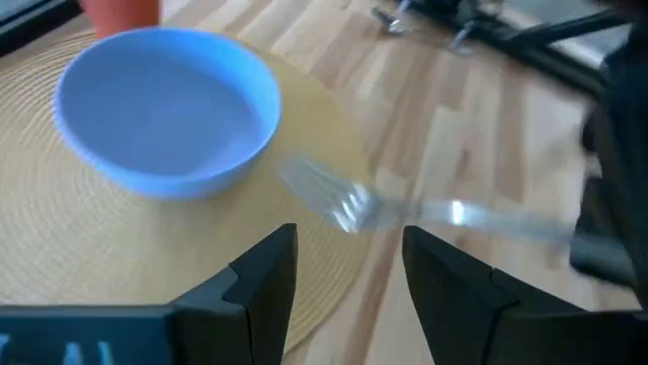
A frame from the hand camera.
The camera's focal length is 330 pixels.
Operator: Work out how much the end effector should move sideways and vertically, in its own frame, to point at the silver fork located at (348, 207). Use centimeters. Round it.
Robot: It's 1 centimeter right and 7 centimeters down in the gripper's frame.
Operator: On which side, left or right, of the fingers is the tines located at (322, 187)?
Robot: Left, that's it.
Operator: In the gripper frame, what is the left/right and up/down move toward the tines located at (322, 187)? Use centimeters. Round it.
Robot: Aligning the claw with the tines located at (322, 187) in the tool frame takes 1 centimeter left and 6 centimeters down.
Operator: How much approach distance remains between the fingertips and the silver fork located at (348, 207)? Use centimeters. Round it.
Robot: 20 centimeters forward.
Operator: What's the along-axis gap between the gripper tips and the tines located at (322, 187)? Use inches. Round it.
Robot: I'd say 8 inches.
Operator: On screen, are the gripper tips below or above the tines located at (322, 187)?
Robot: The gripper tips appear below the tines located at (322, 187) in the frame.
